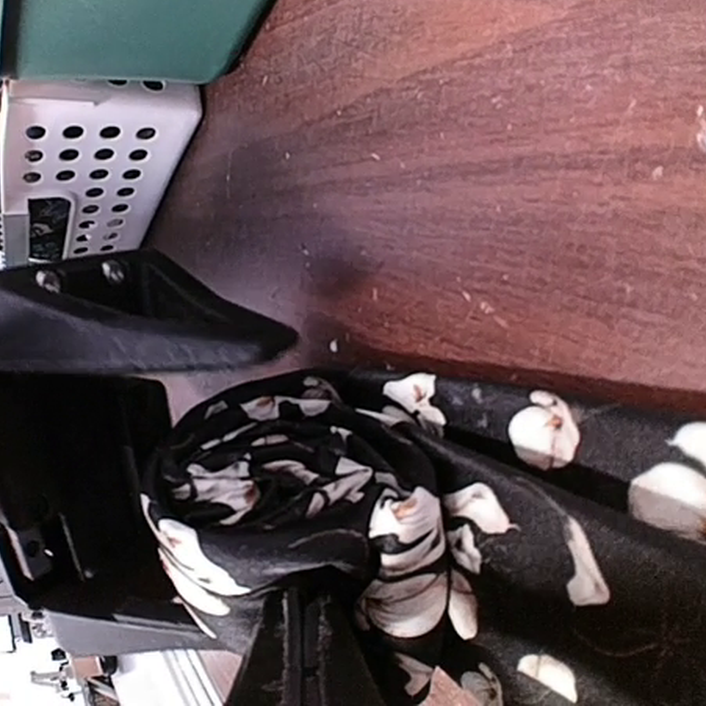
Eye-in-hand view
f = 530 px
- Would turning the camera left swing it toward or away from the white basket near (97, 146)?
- toward
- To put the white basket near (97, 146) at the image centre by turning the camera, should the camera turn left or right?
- left
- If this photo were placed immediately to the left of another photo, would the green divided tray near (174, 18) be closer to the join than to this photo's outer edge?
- no
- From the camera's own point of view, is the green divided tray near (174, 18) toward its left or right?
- left
